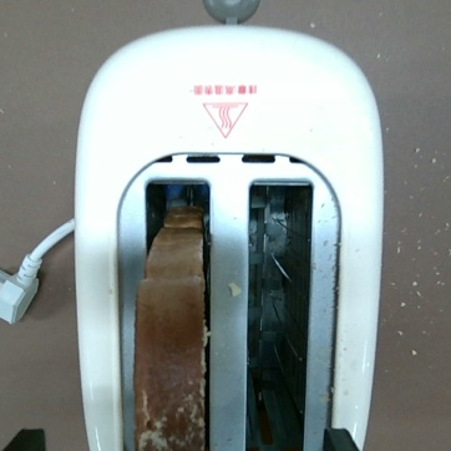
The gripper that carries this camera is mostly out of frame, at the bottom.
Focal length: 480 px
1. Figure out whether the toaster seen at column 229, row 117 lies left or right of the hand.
Right, no doubt.
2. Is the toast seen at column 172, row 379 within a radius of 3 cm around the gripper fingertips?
no
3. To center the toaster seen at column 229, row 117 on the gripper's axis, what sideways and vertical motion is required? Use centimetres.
The gripper should go 1.6 cm right and 11.4 cm up.
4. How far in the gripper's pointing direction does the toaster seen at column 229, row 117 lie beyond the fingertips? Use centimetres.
Close to 3.1 cm.
